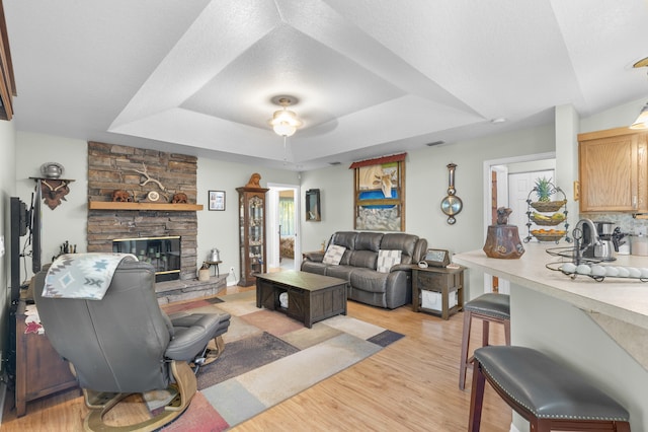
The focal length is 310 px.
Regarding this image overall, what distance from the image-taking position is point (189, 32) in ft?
6.79

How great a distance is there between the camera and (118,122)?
3650mm

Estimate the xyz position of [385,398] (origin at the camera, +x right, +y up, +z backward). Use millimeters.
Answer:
(453, -1343, -2275)

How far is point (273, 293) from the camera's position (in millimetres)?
4219

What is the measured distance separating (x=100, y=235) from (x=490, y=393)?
16.9ft

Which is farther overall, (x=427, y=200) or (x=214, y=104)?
(x=427, y=200)

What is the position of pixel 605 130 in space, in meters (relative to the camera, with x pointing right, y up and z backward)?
(2.81, 0.85, -3.07)

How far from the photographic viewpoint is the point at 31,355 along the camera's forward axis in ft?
6.92

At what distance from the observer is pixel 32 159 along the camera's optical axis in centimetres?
403

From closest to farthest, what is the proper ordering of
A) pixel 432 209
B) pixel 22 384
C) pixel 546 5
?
pixel 546 5
pixel 22 384
pixel 432 209

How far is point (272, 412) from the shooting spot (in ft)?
6.96

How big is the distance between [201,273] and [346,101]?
3658 millimetres

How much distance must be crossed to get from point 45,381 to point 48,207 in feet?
9.80

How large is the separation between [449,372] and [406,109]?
3.05m

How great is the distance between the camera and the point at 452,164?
4645 mm

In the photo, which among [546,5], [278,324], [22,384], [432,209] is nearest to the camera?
[546,5]

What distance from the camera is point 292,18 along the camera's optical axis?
7.03 feet

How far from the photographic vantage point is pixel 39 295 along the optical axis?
1777 mm

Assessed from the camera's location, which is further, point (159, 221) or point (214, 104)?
point (159, 221)

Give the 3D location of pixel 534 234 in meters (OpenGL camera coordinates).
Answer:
(1.40, -0.12, -2.04)

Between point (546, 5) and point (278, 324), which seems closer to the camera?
point (546, 5)

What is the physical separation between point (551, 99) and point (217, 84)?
3400 mm

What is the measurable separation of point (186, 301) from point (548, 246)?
4.71 metres
